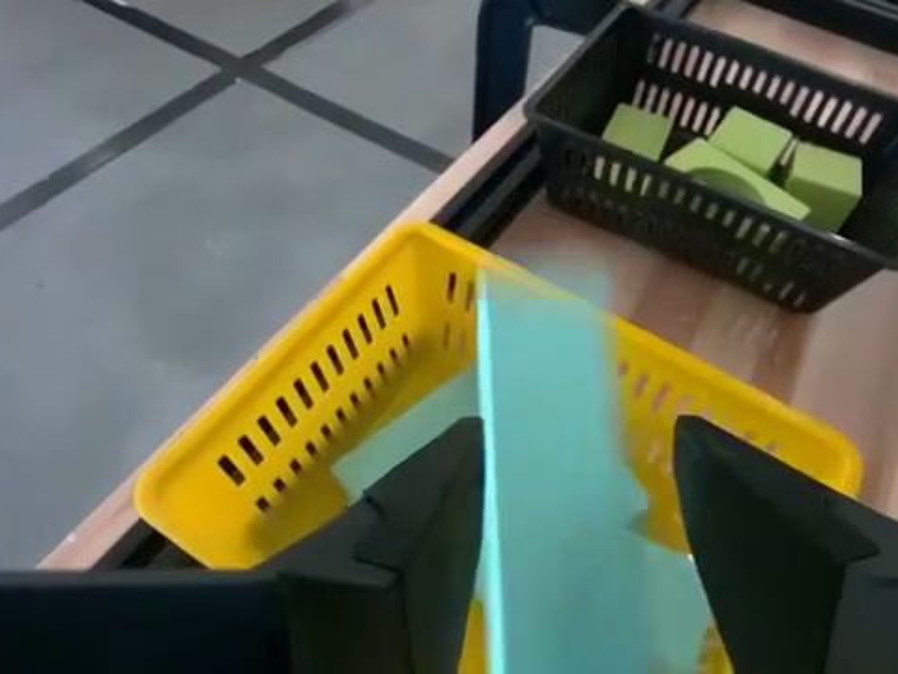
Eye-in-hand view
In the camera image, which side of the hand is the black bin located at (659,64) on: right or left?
right

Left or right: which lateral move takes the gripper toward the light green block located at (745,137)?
right

